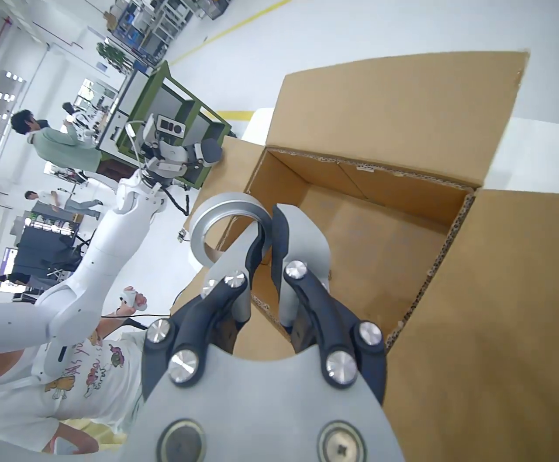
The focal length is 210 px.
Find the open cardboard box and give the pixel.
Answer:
(393, 118)

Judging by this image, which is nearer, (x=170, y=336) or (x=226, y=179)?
(x=170, y=336)

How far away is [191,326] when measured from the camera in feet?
0.226

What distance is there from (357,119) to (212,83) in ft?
10.000

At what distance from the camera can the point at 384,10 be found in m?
1.251

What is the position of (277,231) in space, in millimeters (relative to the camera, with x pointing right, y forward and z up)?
(2, 115, -5)

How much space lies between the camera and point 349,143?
0.256 meters

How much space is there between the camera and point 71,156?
1.793 m

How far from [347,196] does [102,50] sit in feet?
22.630

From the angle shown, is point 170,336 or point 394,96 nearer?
point 170,336

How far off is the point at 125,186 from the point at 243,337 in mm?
388

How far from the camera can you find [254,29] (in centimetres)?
235.2

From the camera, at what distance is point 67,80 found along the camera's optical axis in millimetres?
4304

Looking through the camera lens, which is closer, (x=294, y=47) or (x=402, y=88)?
(x=402, y=88)

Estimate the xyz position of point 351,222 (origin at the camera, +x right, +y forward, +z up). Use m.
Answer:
(0.151, 0.396, -0.001)

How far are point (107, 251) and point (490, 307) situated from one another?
0.590 metres

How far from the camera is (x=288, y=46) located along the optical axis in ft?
6.007

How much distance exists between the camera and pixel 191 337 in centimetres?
6.5
